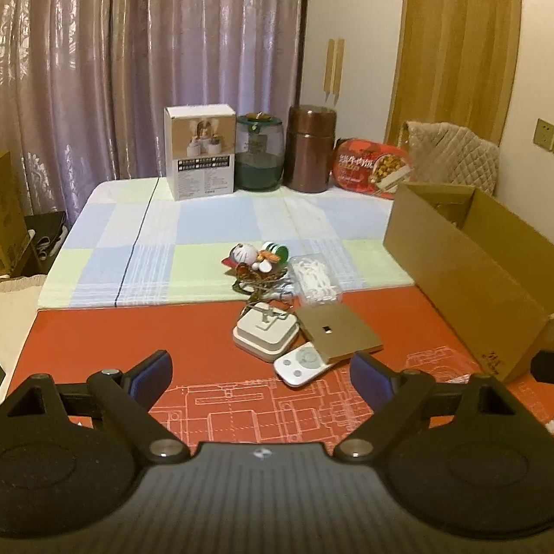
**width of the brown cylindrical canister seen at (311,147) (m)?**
0.107 m

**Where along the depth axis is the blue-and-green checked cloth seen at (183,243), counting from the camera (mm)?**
535 mm

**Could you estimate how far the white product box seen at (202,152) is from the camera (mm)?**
612 mm

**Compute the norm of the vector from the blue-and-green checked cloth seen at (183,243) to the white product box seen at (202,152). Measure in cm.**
20.9 cm

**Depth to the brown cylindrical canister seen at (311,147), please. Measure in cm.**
66.5 cm

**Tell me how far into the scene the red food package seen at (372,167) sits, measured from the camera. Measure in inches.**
28.0 in

